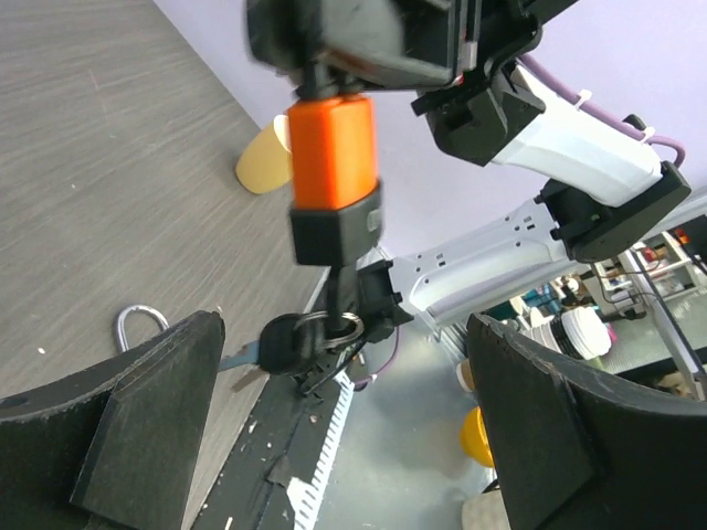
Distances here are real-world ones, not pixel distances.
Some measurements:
**Question:** The point at x=599, y=403 from the point at x=88, y=65, distance?
**Answer:** Approximately 62.7 cm.

**Question:** depth of the point at x=88, y=65
**Answer:** Approximately 51.3 cm.

**Question:** Tell me which of the point at x=264, y=175 and the point at x=305, y=182 sits nearer to the lens.
**Answer:** The point at x=305, y=182.

**Question:** I wonder if the point at x=154, y=267 is further away from the camera than the point at x=599, y=403.
**Answer:** Yep.

**Question:** Distance of the point at x=482, y=130 from the lens?
**Answer:** Approximately 28.3 cm.

